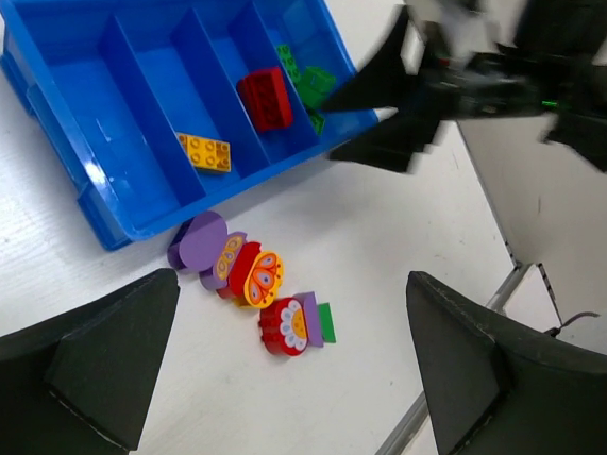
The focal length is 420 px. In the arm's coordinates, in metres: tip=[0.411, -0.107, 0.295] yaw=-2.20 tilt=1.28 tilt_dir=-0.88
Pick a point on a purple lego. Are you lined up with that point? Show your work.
Purple lego: pixel (214, 276)
Where the gripper would land if lowered vertically: (98, 327)
Gap right in the picture ≈ 0.090 m
Gap up in the picture ≈ 0.051 m
Picture right, in the arm's axes = (cos(yaw), sin(yaw)) = (cos(-2.20), sin(-2.20)) = (-0.589, -0.808)
Picture up, in the arm's axes = (-sin(yaw), cos(yaw)) = (0.808, -0.589)
Move = gap right × picture right + gap up × picture up = 0.090 × (-0.589, -0.808) + 0.051 × (0.808, -0.589) = (-0.012, -0.103) m
Goal = tip + move = (0.411, -0.107) + (-0.012, -0.103) = (0.399, -0.210) m
Distance to move = √((-0.012)² + (-0.103)²) = 0.104 m
Lined up (within 0.02 m)? 0.104 ≥ 0.02, so no
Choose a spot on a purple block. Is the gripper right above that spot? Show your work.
Purple block: pixel (314, 329)
Where the gripper would land if lowered vertically: (98, 327)
Gap right in the picture ≈ 0.216 m
Gap up in the picture ≈ 0.009 m
Picture right, in the arm's axes = (cos(yaw), sin(yaw)) = (cos(-2.20), sin(-2.20)) = (-0.589, -0.808)
Picture up, in the arm's axes = (-sin(yaw), cos(yaw)) = (0.808, -0.589)
Move = gap right × picture right + gap up × picture up = 0.216 × (-0.589, -0.808) + 0.009 × (0.808, -0.589) = (-0.120, -0.180) m
Goal = tip + move = (0.411, -0.107) + (-0.120, -0.180) = (0.291, -0.287) m
Distance to move = √((-0.120)² + (-0.180)²) = 0.216 m
Lined up (within 0.02 m)? 0.216 ≥ 0.02, so no
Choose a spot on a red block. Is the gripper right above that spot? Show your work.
Red block: pixel (262, 90)
Where the gripper would land if lowered vertically: (98, 327)
Gap right in the picture ≈ 0.127 m
Gap up in the picture ≈ 0.271 m
Picture right, in the arm's axes = (cos(yaw), sin(yaw)) = (cos(-2.20), sin(-2.20)) = (-0.589, -0.808)
Picture up, in the arm's axes = (-sin(yaw), cos(yaw)) = (0.808, -0.589)
Move = gap right × picture right + gap up × picture up = 0.127 × (-0.589, -0.808) + 0.271 × (0.808, -0.589) = (0.144, -0.262) m
Goal = tip + move = (0.411, -0.107) + (0.144, -0.262) = (0.555, -0.369) m
Distance to move = √(0.144² + (-0.262)²) = 0.299 m
Lined up (within 0.02 m)? 0.299 ≥ 0.02, so no
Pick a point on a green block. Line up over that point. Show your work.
Green block: pixel (323, 308)
Where the gripper would land if lowered vertically: (98, 327)
Gap right in the picture ≈ 0.230 m
Gap up in the picture ≈ 0.032 m
Picture right, in the arm's axes = (cos(yaw), sin(yaw)) = (cos(-2.20), sin(-2.20)) = (-0.589, -0.808)
Picture up, in the arm's axes = (-sin(yaw), cos(yaw)) = (0.808, -0.589)
Move = gap right × picture right + gap up × picture up = 0.230 × (-0.589, -0.808) + 0.032 × (0.808, -0.589) = (-0.110, -0.205) m
Goal = tip + move = (0.411, -0.107) + (-0.110, -0.205) = (0.301, -0.312) m
Distance to move = √((-0.110)² + (-0.205)²) = 0.233 m
Already lined up (within 0.02 m)? 0.233 ≥ 0.02, so no
